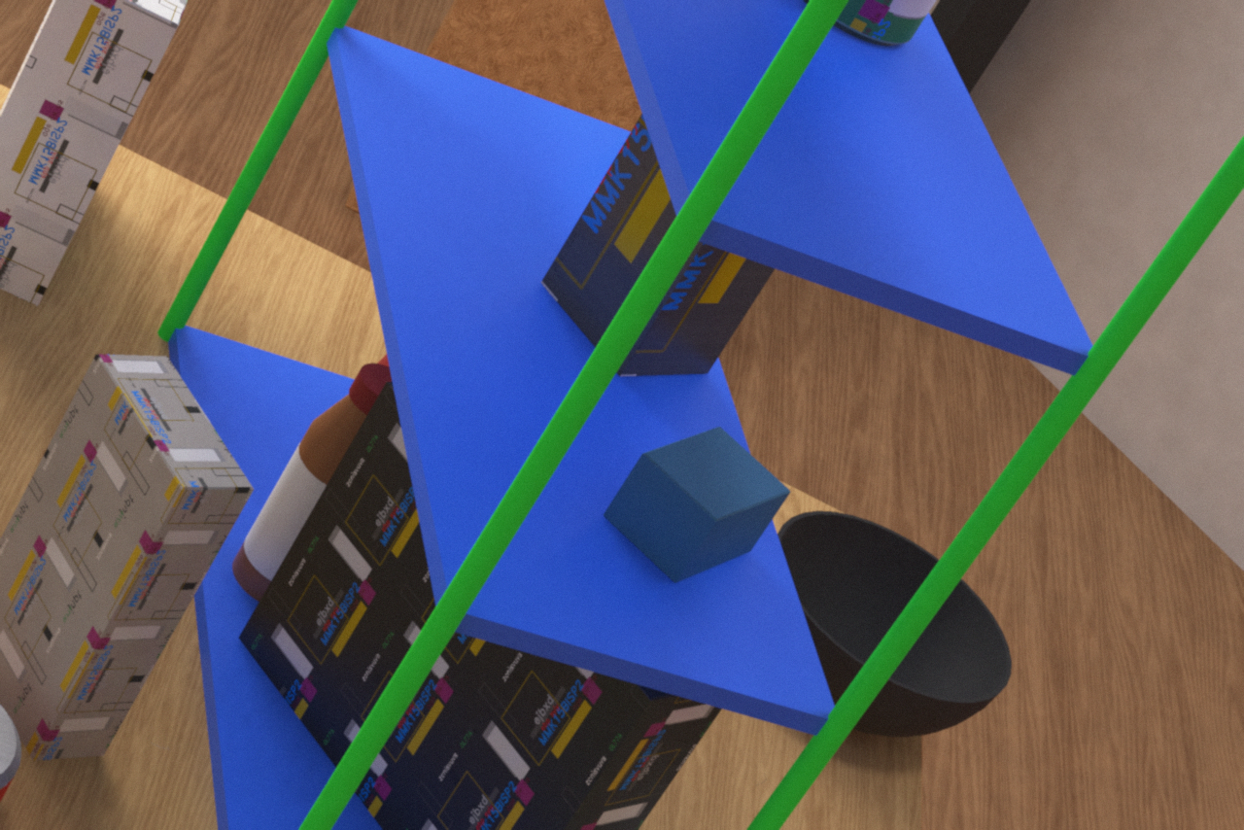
The z-distance from the camera to the box @ column 109, row 552 is 1.39m.
The camera's distance to the block @ column 696, row 503 comes out to 1.37m.
The camera is separated from the bowl @ column 863, row 605 by 1.86m.
From the lens, the surface at column 809, row 689 is about 1.38m away.
From the look of it, the surface at column 1157, row 265 is 1.24m from the camera.
